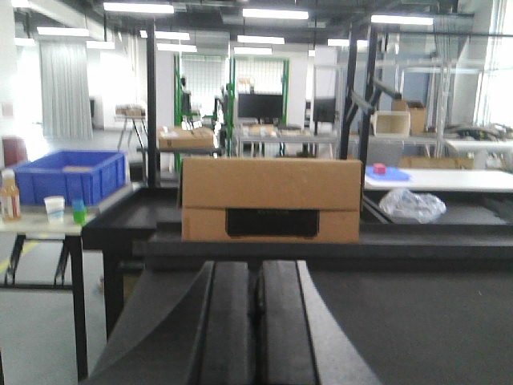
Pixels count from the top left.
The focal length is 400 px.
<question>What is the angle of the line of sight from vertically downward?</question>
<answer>about 77°</answer>
